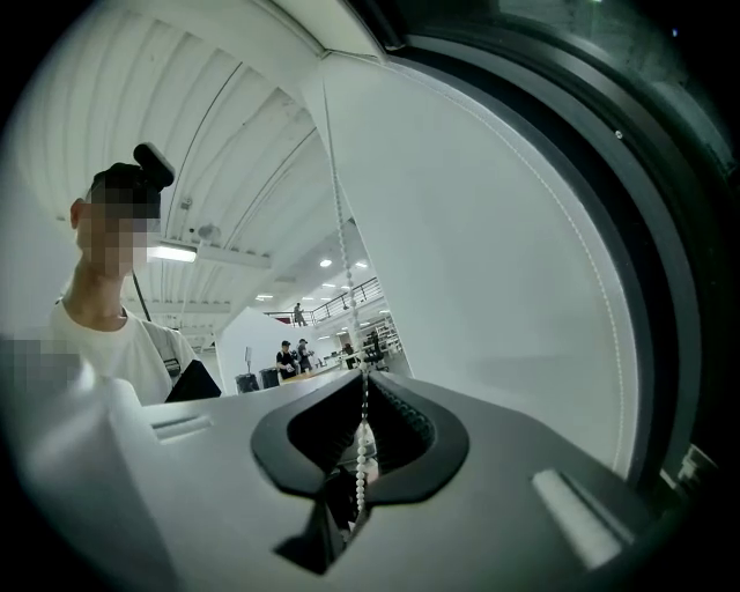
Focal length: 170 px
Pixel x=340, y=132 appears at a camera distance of 26 cm.
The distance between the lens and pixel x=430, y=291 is 18 cm.
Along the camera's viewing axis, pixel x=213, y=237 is 112 cm out.
